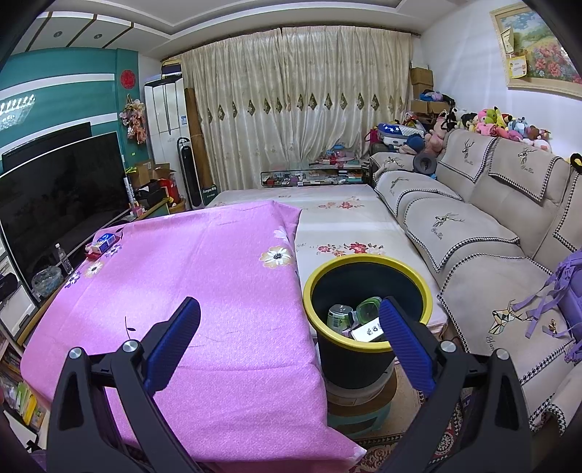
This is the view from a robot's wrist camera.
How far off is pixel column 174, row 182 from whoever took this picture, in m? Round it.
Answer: It's roughly 2.32 m from the lens.
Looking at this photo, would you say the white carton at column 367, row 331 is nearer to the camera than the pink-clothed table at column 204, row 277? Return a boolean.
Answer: true
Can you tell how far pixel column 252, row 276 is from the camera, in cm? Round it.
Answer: Estimated at 36 cm.
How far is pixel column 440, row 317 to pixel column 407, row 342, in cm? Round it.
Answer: They're about 96 cm apart.
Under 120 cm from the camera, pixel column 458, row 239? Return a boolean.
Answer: true
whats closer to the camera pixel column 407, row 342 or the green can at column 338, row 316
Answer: Pixel column 407, row 342 is closest.
